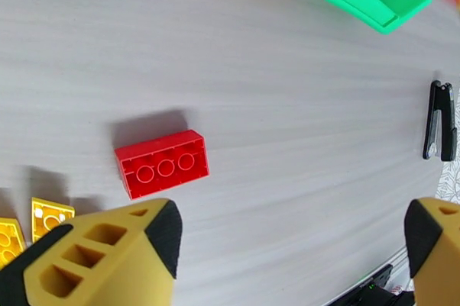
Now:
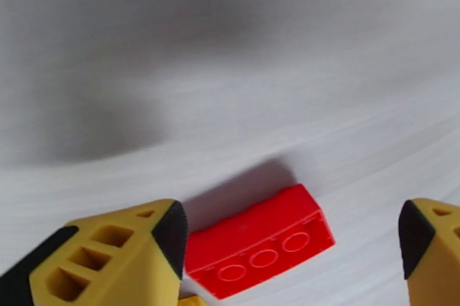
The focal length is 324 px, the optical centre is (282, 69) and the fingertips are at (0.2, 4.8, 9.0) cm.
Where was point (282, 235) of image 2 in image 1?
[179, 149]
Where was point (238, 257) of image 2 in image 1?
[151, 161]
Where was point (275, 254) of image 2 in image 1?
[173, 167]
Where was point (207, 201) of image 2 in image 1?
[129, 127]
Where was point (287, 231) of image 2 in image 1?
[183, 147]
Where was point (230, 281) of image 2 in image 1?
[142, 183]
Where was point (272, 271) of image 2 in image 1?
[168, 183]
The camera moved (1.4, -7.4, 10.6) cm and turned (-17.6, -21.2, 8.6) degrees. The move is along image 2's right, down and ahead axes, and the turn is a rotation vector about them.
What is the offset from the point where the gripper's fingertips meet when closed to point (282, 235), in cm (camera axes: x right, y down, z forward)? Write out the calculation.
In image 1: (179, 149)
Lens distortion: small
Without the rotation = (179, 149) rotated by (17.6, 21.2, -8.6) degrees = (309, 51)
Parallax in y = 51 − 235 = -184 px
Pixels from centre = 51 − 69 = -18 px
Depth = (focal length × move down − pixels from centre × move ahead) / parallax = (324 × (-7.4) − (-18) × 10.6) / (-184) = (-2397.6 − (-190.8)) / (-184) = -2206.8 / (-184) = 12.0 cm
Right of the camera ≈ 0.0 cm
Down from the camera ≈ 6.9 cm
Offset = (right, down, depth) − fingertips = (0.0, 6.9, 12.0) − (0.2, 4.8, 9.0) = (-0.2, 2.1, 3.0) cm
Is that point where the fingertips would close? no
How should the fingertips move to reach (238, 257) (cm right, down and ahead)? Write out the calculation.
In image 1: (151, 161)
Lens distortion: too large to triangulate
Estimated depth ≈ 11.4 cm
Right of the camera ≈ -1.8 cm
Down from the camera ≈ 7.8 cm
Offset = (right, down, depth) − fingertips = (-1.8, 7.8, 11.4) − (0.2, 4.8, 9.0) = (-2.0, 3.0, 2.4) cm
Is that point where the fingertips would close? no
